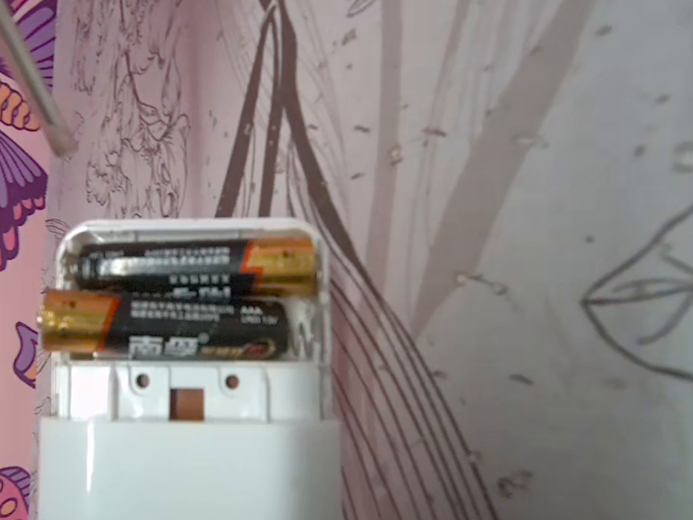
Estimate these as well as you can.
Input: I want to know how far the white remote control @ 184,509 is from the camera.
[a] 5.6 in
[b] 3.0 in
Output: b
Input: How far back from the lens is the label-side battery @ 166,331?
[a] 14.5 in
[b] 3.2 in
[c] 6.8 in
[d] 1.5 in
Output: b
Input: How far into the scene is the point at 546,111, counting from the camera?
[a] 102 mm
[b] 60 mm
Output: a
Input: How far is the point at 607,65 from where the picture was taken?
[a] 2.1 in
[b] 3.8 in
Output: b
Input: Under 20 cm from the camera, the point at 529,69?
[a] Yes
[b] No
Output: a
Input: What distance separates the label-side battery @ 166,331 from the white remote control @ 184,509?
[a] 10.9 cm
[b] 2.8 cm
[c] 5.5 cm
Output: b
